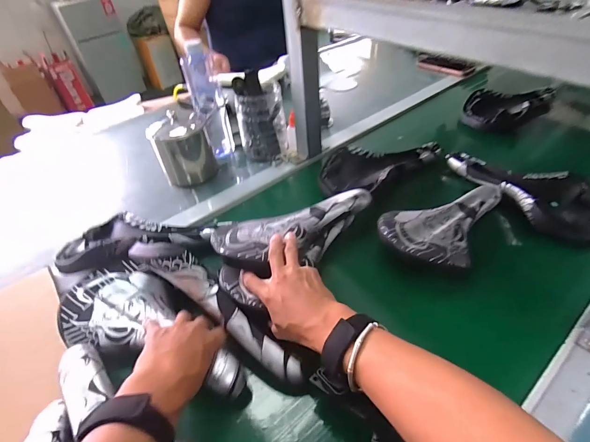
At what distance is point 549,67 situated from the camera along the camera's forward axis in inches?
11.69

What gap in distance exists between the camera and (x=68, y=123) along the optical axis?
151.1 centimetres

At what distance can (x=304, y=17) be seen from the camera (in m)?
0.515

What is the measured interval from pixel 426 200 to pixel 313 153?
263 mm

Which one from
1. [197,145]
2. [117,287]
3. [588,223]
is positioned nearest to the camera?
[117,287]

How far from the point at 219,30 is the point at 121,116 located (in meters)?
0.661

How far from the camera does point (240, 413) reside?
0.390 metres

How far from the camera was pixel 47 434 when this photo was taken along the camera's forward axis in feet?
1.058

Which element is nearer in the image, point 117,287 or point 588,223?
point 117,287

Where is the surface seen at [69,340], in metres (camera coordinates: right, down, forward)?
(-0.273, 0.144, 0.399)

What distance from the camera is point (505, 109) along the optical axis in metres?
0.751

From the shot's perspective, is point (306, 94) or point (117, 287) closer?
point (117, 287)

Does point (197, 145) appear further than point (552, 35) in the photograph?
Yes

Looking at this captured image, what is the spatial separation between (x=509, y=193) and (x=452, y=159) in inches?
4.93

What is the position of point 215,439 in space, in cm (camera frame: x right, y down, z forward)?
(-8.8, 24.3, 36.9)

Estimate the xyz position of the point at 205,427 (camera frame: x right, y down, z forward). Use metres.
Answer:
(-0.100, 0.232, 0.373)

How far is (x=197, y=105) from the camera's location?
659 millimetres

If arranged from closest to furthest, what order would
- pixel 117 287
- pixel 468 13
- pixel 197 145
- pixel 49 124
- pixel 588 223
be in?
pixel 468 13 < pixel 117 287 < pixel 588 223 < pixel 197 145 < pixel 49 124

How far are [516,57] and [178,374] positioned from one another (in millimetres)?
427

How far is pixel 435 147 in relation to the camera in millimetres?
680

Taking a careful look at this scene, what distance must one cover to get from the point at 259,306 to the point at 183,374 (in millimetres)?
120

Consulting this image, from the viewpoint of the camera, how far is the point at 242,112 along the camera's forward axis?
2.184 ft

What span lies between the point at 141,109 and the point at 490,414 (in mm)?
1742
